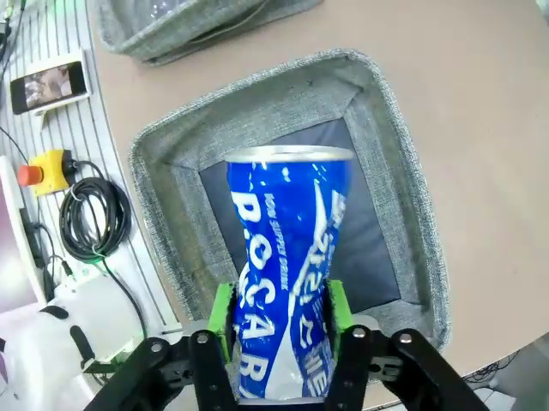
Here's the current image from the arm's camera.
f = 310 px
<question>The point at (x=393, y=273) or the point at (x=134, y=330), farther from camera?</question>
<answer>point at (x=134, y=330)</answer>
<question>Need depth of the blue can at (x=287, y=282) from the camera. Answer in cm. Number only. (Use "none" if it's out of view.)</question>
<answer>11.1</answer>
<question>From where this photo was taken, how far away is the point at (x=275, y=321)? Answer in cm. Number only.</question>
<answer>11.2</answer>
